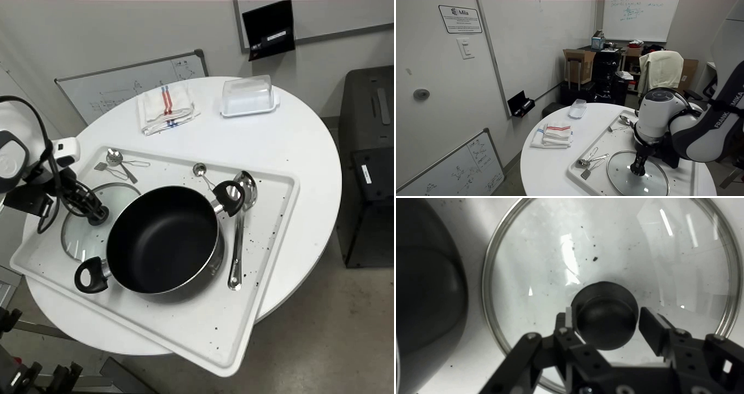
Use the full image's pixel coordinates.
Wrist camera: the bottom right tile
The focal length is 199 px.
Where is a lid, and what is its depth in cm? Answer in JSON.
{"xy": [532, 258], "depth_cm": 19.9}
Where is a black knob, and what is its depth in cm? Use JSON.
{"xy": [606, 329], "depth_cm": 15.4}
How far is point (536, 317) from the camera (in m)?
0.219
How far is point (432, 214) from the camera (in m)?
0.178
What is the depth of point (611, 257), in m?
0.192
